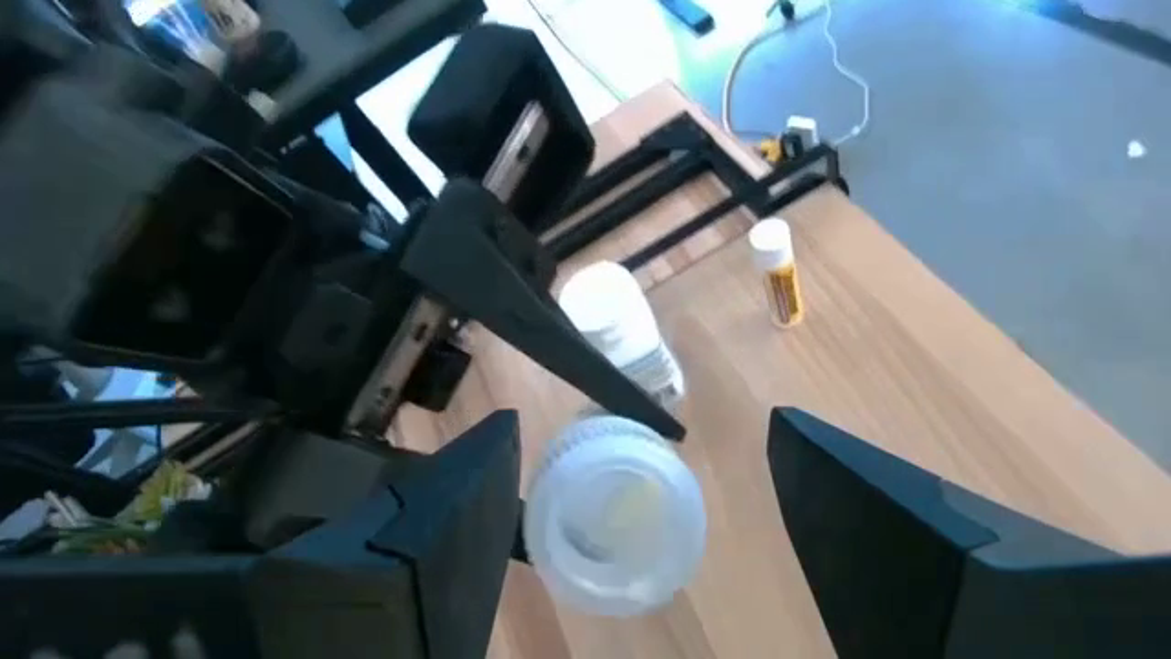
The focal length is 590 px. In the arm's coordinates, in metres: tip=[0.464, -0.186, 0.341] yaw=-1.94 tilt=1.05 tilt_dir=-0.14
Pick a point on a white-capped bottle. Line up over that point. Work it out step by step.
White-capped bottle: at (608, 507)
Going straight down, the gripper lands at: (656, 432)
Error right in the image: about -0.010 m
Error up in the image: about -0.013 m
Image right, in the arm's axes = (cos(yaw), sin(yaw)) = (cos(-1.94), sin(-1.94)) = (-0.361, -0.933)
Image up, in the arm's axes = (-sin(yaw), cos(yaw)) = (0.933, -0.361)
Move = error right * image right + error up * image up = -0.010 * (-0.361, -0.933) + (-0.013) * (0.933, -0.361) = (-0.009, 0.014) m
Goal = tip + move = (0.464, -0.186) + (-0.009, 0.014) = (0.455, -0.172) m
Length of the move = sqrt((-0.009)^2 + 0.014^2) = 0.017 m
Lined up before moving (within 0.02 m)? 0.017 < 0.02, so yes
